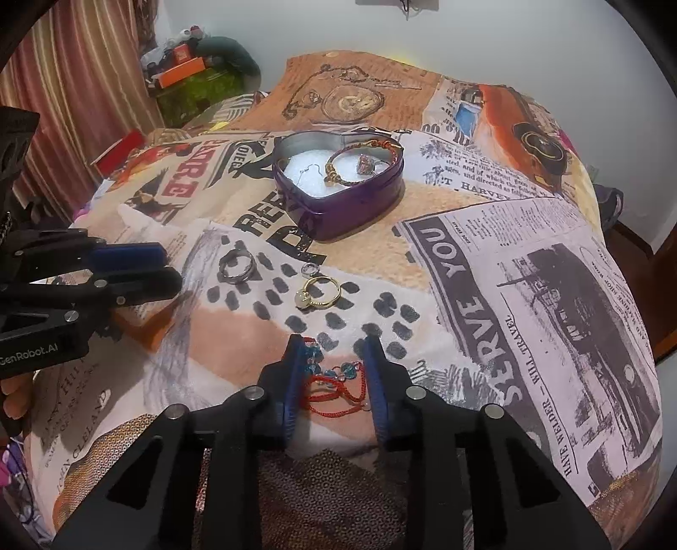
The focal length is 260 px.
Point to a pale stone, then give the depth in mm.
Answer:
[317, 291], 141 mm

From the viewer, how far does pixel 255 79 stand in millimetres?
1296

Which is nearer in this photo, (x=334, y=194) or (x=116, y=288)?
(x=116, y=288)

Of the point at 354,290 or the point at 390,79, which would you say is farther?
the point at 390,79

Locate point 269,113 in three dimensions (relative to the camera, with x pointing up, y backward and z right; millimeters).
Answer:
(365, -478, -132)

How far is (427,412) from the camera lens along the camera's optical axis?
66mm

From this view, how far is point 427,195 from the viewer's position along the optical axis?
18.6cm

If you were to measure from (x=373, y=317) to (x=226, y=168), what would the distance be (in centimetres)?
24.0

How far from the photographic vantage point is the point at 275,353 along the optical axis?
0.12m

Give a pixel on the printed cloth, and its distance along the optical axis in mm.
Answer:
(528,296), 124 mm

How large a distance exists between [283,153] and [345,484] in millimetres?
217

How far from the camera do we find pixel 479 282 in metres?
0.14

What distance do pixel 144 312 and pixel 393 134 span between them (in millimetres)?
261

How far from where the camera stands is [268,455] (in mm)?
84

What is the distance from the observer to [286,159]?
19.1cm

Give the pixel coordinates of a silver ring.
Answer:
(237, 264)

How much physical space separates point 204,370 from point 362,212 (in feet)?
0.43

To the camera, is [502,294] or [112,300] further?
[502,294]

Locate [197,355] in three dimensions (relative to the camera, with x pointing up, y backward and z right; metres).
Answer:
(-0.036, -0.111, -0.063)

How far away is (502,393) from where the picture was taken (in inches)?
3.68
